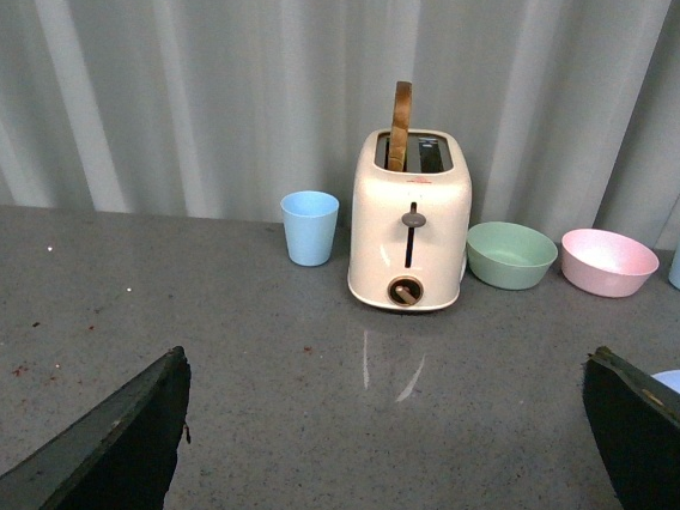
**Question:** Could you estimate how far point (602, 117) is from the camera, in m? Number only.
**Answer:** 0.611

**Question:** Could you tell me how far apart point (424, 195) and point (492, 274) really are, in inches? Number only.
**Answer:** 7.7

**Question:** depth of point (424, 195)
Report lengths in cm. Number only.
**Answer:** 49.1

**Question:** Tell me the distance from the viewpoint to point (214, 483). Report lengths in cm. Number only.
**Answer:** 37.6

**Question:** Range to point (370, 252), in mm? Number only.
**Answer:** 534

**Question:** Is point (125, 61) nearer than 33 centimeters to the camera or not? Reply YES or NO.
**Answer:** NO

